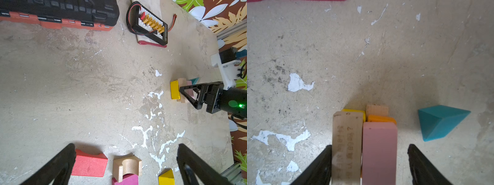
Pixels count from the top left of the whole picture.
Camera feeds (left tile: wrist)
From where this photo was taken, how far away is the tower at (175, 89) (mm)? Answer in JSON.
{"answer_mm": 345}
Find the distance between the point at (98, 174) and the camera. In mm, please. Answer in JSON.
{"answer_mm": 194}
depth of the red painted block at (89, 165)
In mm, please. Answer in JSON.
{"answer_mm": 188}
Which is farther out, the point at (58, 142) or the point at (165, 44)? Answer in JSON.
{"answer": "point at (165, 44)"}
